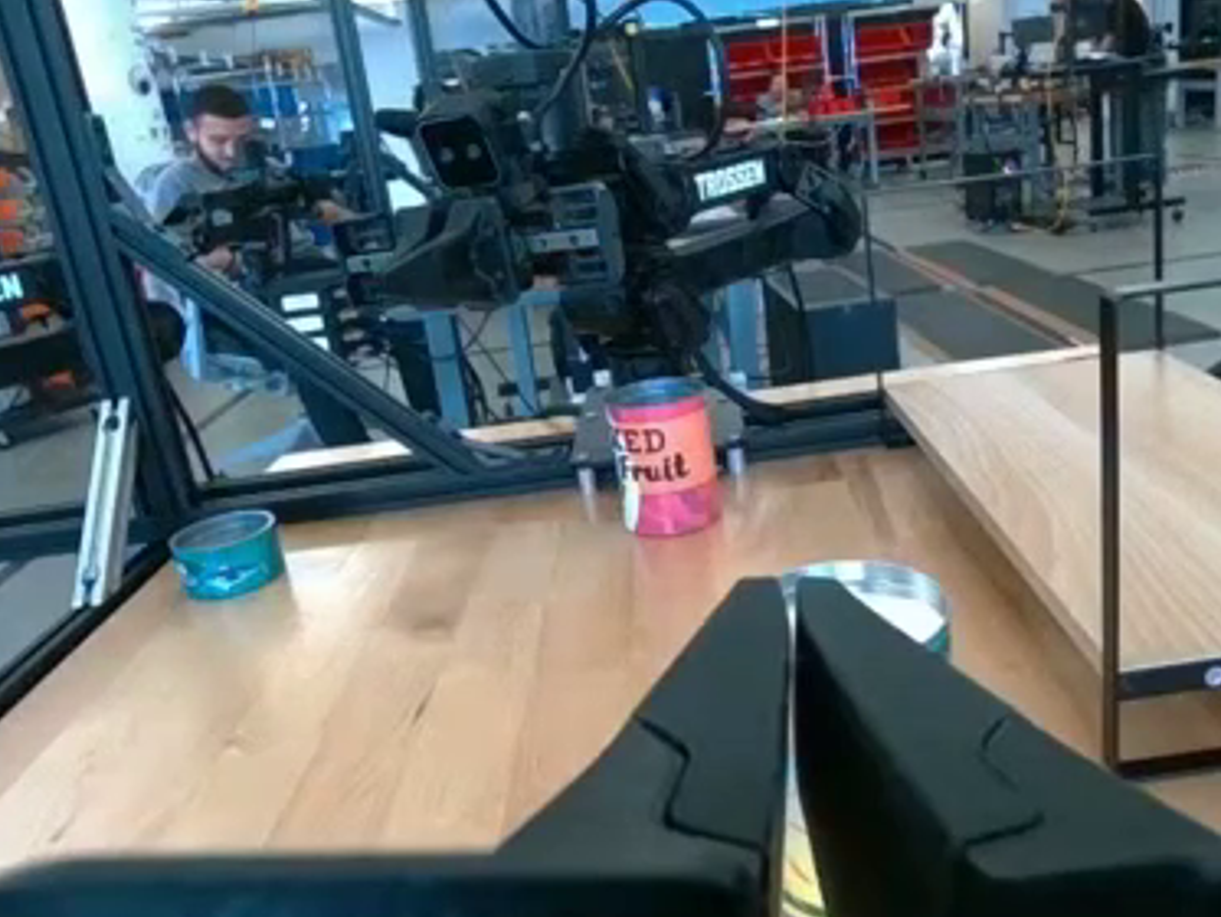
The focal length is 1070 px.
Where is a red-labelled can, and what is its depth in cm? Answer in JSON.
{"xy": [662, 404], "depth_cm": 63.8}
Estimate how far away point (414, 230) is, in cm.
58.2
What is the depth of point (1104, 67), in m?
4.548
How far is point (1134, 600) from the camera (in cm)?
41.6
